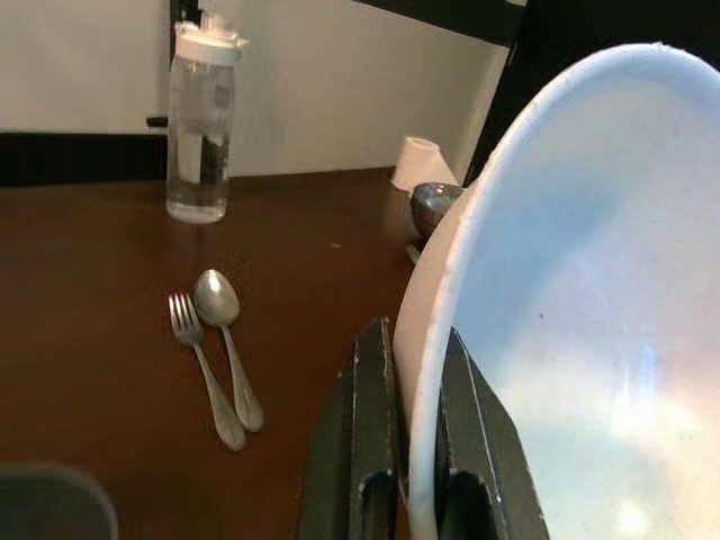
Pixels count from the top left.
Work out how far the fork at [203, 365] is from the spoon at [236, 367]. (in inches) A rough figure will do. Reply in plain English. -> 1 inch
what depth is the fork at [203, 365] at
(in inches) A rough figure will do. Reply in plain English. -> It's roughly 14 inches from the lens.
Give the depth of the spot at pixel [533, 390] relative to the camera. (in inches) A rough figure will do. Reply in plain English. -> 5 inches, roughly.
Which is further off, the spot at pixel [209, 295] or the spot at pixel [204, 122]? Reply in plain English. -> I'd go with the spot at pixel [204, 122].
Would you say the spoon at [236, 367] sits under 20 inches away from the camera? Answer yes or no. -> Yes
